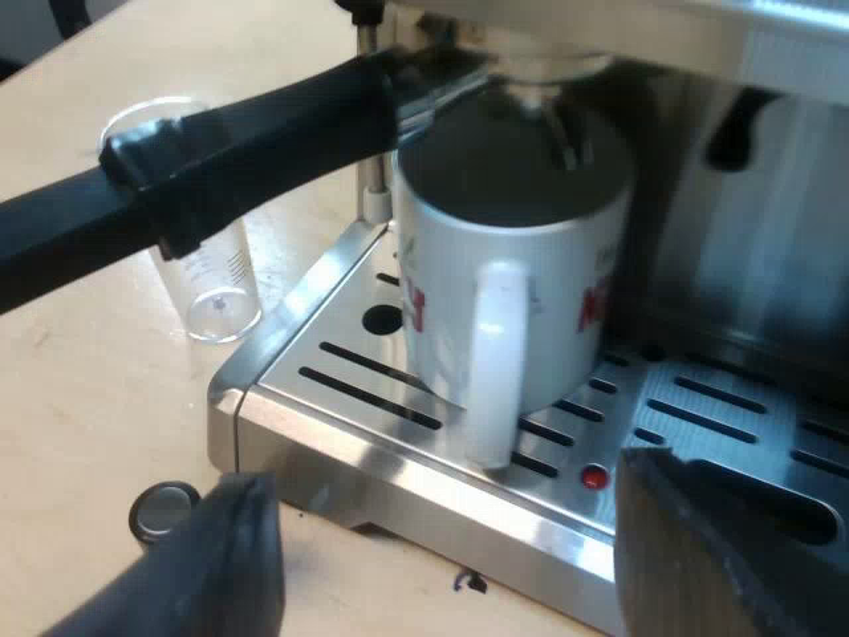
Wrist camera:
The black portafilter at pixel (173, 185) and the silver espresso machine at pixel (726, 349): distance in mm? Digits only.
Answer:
233
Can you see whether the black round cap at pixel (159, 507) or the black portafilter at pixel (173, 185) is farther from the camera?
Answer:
black round cap
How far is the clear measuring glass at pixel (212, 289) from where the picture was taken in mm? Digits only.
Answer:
393
